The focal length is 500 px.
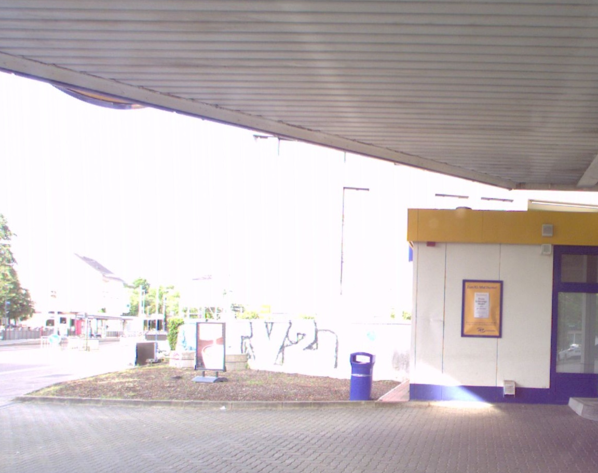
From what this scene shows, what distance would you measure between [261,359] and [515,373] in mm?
12103

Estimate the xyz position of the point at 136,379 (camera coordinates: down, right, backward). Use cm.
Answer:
(384, -418, -1498)

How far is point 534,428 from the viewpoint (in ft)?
20.7

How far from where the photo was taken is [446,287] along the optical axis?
8996mm

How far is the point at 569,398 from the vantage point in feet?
25.7

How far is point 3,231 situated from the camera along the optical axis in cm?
8043

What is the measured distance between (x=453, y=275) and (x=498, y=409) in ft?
8.46

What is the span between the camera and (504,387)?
27.1 feet

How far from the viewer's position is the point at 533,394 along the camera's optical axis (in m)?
8.13

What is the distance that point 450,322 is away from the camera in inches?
349

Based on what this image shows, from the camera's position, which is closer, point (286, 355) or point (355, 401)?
point (355, 401)

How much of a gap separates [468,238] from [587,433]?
162 inches

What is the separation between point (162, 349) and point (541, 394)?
20.4 metres

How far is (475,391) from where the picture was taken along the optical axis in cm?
848

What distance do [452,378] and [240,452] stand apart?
13.8ft

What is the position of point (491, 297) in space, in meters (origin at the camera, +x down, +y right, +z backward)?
(0.98, 3.47, -8.70)

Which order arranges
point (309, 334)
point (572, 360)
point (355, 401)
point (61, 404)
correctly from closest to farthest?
1. point (572, 360)
2. point (355, 401)
3. point (61, 404)
4. point (309, 334)

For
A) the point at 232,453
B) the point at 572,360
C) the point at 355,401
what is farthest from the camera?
the point at 355,401

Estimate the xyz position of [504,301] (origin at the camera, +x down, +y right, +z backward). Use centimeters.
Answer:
(105, 369, -860)

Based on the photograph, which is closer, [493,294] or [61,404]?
[493,294]

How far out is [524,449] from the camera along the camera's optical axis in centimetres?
535

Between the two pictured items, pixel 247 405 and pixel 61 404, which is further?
pixel 61 404

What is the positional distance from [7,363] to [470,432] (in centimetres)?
2496
